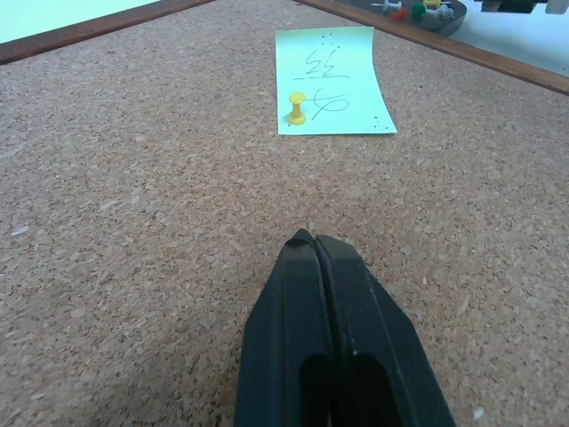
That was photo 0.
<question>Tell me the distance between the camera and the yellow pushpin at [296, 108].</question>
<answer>About 15.2 centimeters.</answer>
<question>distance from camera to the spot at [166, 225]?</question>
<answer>About 11.2 centimeters.</answer>
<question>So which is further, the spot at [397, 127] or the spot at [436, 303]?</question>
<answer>The spot at [397, 127].</answer>
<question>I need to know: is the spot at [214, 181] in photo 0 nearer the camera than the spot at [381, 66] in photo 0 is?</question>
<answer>Yes.</answer>
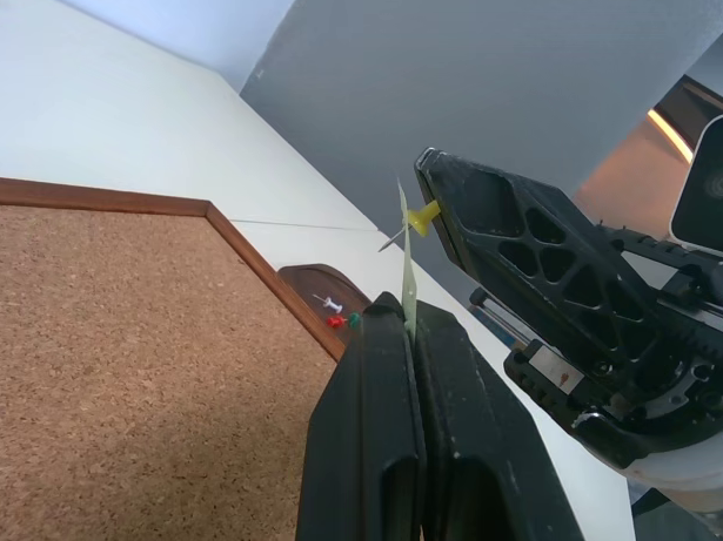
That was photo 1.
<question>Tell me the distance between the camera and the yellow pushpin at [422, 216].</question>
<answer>About 10.3 centimeters.</answer>
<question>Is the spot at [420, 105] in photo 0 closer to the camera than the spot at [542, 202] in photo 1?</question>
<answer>No.</answer>
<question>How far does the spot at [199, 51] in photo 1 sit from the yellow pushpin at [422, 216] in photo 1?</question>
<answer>About 72.3 centimeters.</answer>
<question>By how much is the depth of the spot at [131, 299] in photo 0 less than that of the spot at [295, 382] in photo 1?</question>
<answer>14.1 centimeters.</answer>
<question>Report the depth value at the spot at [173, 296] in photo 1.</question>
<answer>About 22.8 centimeters.</answer>
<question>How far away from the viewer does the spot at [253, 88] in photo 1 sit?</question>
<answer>About 81.7 centimeters.</answer>
